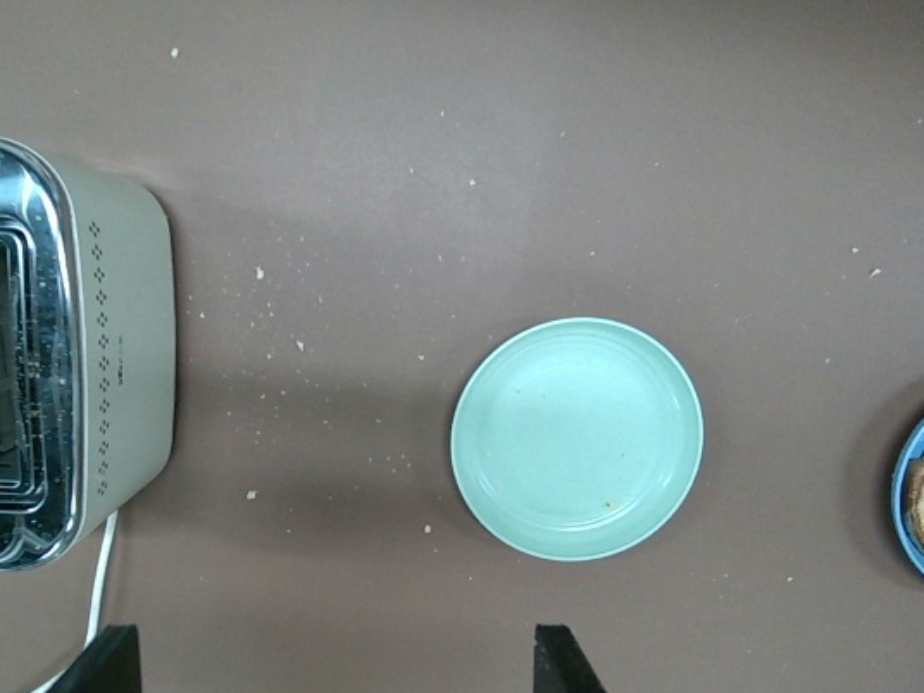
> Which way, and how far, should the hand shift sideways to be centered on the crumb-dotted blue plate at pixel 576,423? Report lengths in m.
right 0.168
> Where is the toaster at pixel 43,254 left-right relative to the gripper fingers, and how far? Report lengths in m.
left 0.170
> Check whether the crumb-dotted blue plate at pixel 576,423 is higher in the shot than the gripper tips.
yes
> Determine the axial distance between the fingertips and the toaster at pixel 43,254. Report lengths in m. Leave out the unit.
0.201
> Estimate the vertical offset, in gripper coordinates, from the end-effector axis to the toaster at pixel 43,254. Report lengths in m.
up 0.116
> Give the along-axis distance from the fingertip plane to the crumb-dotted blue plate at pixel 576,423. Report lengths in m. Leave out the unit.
0.380
